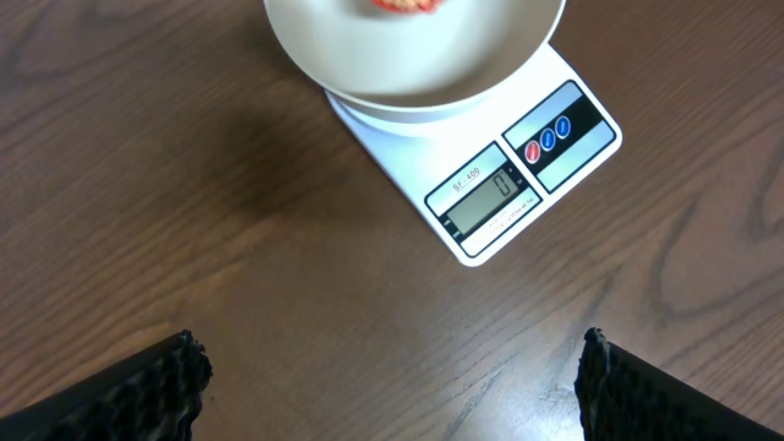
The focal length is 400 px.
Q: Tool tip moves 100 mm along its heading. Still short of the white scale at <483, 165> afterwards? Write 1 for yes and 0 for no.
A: 1
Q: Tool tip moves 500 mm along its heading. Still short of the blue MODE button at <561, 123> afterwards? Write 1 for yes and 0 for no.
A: 0
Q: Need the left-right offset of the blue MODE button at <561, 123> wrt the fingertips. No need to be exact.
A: Right: 121 mm
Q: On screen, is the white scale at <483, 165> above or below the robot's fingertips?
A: Above
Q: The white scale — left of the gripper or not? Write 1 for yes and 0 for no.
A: 0
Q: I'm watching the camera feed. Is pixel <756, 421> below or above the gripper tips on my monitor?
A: Below
